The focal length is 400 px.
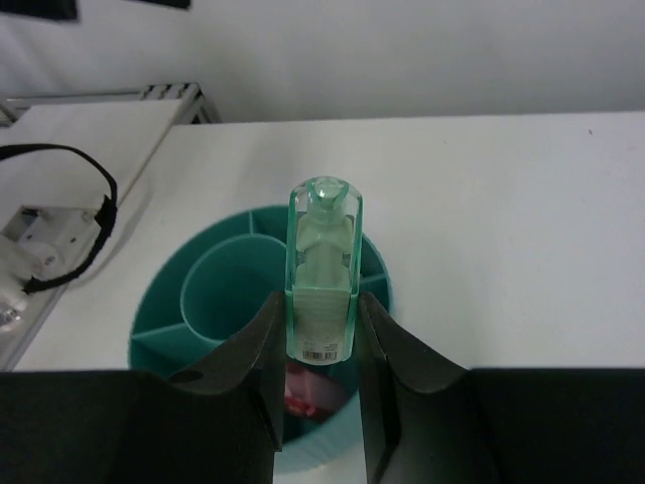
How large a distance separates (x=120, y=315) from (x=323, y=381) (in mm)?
233

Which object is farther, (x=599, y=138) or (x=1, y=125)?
(x=1, y=125)

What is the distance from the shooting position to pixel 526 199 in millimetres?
341

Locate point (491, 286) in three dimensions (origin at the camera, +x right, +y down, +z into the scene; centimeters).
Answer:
(12.2, 3.0, 30.0)

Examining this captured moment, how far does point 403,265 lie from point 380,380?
25.4 centimetres

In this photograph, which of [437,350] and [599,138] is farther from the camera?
[599,138]

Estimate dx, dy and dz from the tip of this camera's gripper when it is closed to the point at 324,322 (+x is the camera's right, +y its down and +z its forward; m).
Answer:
(0.001, 0.003, -0.017)

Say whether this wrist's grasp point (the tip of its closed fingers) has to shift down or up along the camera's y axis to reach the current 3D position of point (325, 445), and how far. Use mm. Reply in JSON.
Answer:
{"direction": "down", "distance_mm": 70}

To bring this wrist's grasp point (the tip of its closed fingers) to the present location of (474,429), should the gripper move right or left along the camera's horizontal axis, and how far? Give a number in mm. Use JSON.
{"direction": "right", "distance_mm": 17}

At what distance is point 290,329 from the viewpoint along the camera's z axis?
0.441 feet

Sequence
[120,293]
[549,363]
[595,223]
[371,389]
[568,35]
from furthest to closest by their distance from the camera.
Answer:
1. [568,35]
2. [120,293]
3. [595,223]
4. [549,363]
5. [371,389]

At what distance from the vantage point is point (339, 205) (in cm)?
10.8

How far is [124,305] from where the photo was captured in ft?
1.168

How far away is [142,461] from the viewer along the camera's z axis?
3.5cm

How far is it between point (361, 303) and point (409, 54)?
43.2 centimetres

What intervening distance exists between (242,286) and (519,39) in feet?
1.369

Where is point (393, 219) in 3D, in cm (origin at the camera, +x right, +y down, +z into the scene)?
(5.7, -2.5, 35.6)

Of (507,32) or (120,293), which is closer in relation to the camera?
(120,293)

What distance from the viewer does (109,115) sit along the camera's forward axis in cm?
54.7

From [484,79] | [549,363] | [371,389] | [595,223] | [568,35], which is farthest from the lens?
[484,79]

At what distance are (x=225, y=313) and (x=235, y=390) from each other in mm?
179

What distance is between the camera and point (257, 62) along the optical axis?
52.8 cm

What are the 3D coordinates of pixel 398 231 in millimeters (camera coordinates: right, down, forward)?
(60, -14, 347)

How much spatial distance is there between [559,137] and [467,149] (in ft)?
0.283

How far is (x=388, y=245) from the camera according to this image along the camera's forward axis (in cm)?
34.0

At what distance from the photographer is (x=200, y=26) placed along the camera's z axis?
1.664ft

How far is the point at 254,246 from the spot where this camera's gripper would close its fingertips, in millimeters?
83
